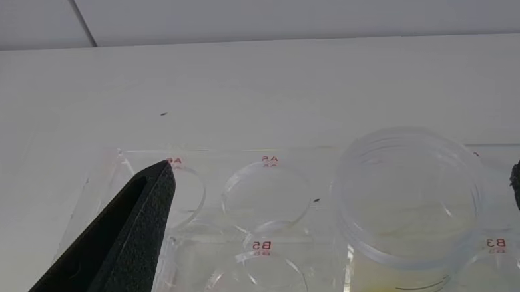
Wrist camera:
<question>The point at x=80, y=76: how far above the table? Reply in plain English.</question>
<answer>The point at x=80, y=76 is 0.000 m above the table.</answer>
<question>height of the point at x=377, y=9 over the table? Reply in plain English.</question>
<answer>The point at x=377, y=9 is 0.022 m above the table.</answer>
